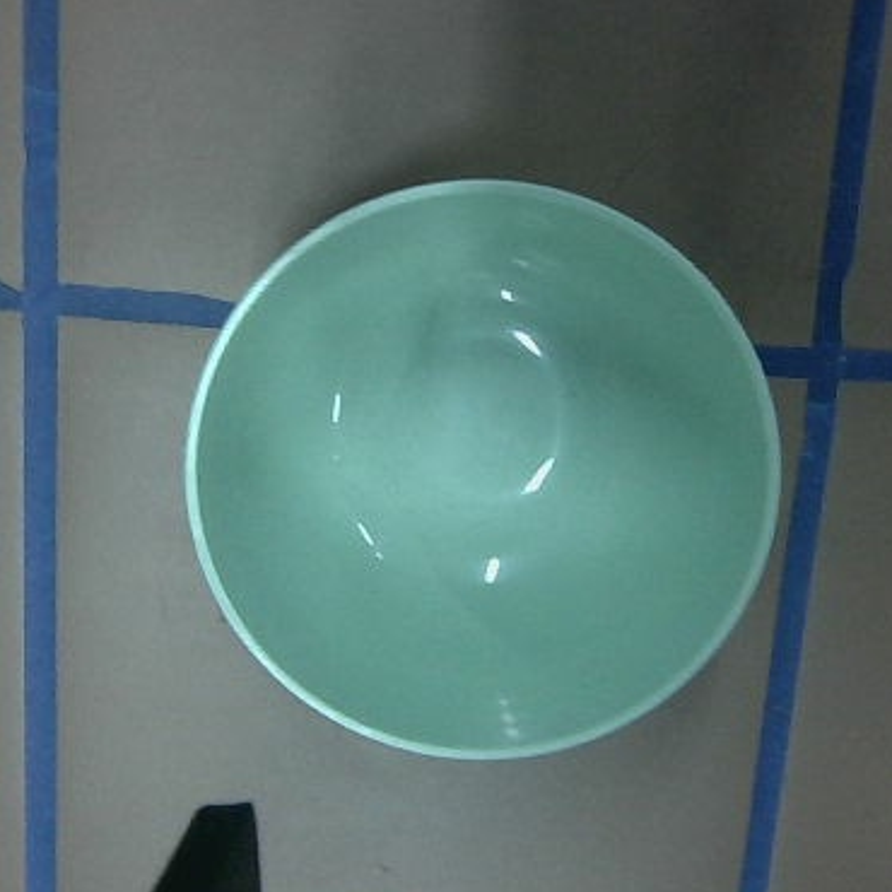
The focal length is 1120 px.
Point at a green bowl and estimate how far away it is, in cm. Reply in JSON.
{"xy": [480, 466], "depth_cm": 34.8}
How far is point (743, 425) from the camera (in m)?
0.29
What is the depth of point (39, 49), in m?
0.32
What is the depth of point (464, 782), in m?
0.38
